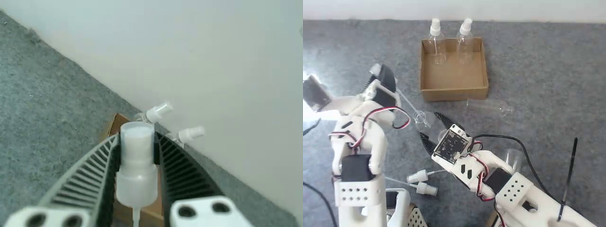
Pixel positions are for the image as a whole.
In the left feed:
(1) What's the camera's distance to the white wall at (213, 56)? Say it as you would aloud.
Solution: nineteen inches
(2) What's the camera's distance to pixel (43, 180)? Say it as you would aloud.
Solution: thirteen inches
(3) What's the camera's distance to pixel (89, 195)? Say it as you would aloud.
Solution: three inches
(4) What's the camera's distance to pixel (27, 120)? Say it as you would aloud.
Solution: fifteen inches
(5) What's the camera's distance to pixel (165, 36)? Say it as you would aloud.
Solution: nineteen inches
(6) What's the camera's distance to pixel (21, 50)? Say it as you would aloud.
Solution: eighteen inches
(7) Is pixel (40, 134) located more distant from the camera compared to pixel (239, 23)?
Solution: no
